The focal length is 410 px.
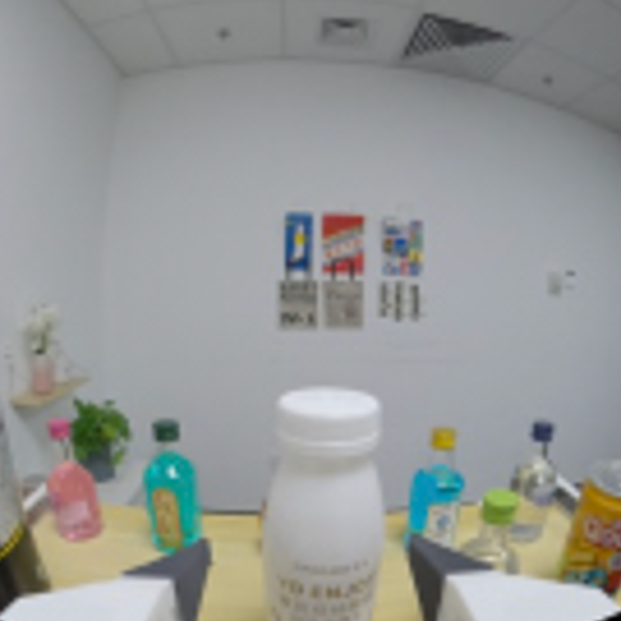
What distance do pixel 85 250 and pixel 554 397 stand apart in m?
2.67

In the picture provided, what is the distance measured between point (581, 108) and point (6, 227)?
3.11 m

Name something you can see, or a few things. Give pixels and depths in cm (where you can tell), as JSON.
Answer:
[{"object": "blue-capped bottle", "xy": [439, 480], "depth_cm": 24.9}, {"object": "teal bottle", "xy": [167, 489], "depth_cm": 24.0}, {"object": "white milk-drink bottle", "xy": [324, 535], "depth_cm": 13.0}, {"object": "pink bottle", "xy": [71, 494], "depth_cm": 24.0}, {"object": "yellow-orange can", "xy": [609, 526], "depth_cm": 14.4}, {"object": "clear bottle", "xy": [535, 466]}]

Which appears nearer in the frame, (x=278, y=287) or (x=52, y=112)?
(x=52, y=112)

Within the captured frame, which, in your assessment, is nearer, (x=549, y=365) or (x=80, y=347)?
(x=80, y=347)

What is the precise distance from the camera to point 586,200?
2.02m

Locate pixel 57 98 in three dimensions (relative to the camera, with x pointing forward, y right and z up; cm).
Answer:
(126.2, -104.6, 93.7)

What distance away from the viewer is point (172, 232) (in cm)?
191.0

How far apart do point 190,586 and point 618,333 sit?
112.23 inches

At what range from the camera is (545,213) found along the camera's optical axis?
2.01 m

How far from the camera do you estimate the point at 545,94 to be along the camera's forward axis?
188.9 centimetres

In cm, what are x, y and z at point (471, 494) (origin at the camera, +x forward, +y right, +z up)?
(205.2, 96.0, -105.8)

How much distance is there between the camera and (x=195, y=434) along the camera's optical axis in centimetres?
195.2

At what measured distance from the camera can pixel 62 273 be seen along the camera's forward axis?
1483 millimetres

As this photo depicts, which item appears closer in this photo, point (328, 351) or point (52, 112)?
point (52, 112)

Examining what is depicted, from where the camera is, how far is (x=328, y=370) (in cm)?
197.4

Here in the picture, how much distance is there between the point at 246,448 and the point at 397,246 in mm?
1290

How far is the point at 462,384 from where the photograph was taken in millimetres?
2012
